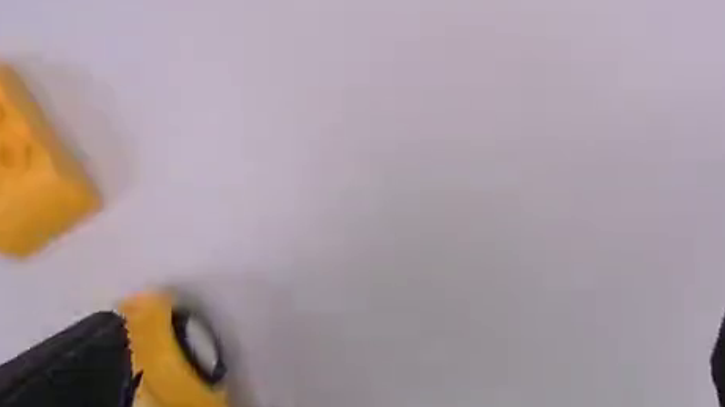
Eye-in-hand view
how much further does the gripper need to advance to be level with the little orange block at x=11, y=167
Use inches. 3.7
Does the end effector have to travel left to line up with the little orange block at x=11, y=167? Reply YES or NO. YES
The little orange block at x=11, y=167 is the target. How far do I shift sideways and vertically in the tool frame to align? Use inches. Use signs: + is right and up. [-5.1, -1.0]
